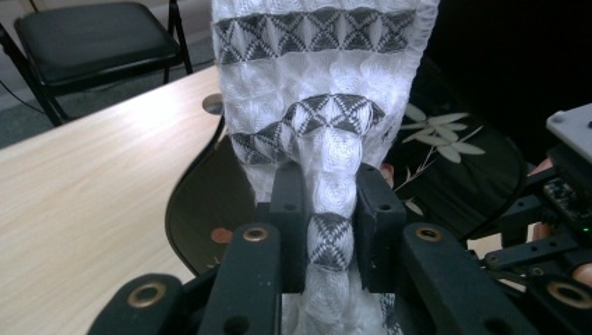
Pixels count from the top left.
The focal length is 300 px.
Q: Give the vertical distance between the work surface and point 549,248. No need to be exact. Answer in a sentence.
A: Its height is 15 cm.
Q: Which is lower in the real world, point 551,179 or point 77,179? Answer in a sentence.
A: Point 77,179 is lower.
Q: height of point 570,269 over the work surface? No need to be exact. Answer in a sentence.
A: It's 15 cm up.
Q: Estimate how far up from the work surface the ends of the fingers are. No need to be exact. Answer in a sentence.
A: The tips are 21 cm up.
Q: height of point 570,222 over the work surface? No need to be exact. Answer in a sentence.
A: It's 16 cm up.
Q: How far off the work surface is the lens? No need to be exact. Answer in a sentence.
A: It's 30 cm up.
